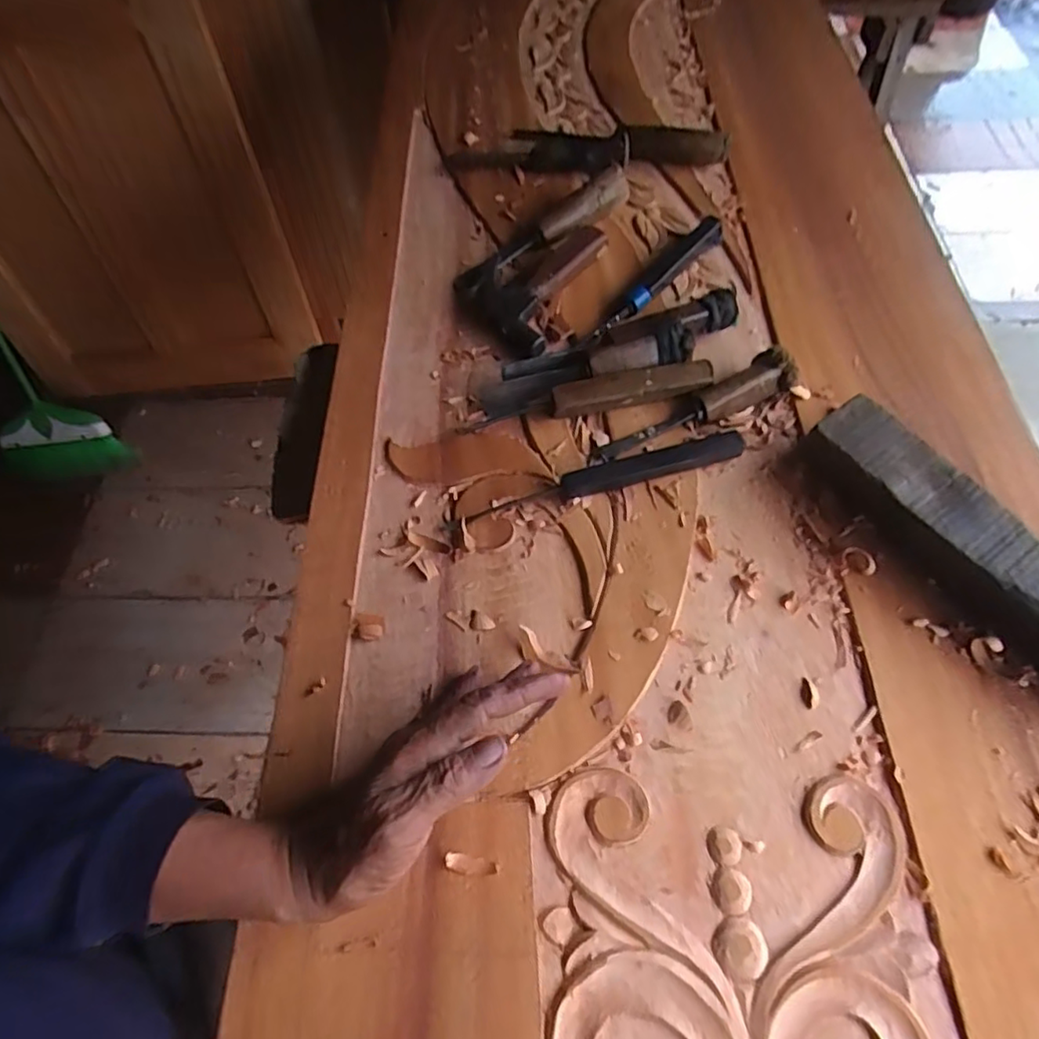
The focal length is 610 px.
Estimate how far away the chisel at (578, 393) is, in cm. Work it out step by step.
Opposite edges: (471, 424), (713, 375)
True size ≈ 21.2 cm
Apparent size = √((713 - 471)² + (424 - 375)²) = 247 px
Depth = focal length × true size / apparent size = 610 × 21.2 / 247 = 52.4 cm
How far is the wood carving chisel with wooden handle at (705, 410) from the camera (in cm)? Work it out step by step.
Opposite edges: (590, 463), (793, 361)
True size ≈ 18.9 cm
Apparent size = √((793 - 590)² + (463 - 361)²) = 227 px
Depth = focal length × true size / apparent size = 610 × 18.9 / 227 = 50.8 cm
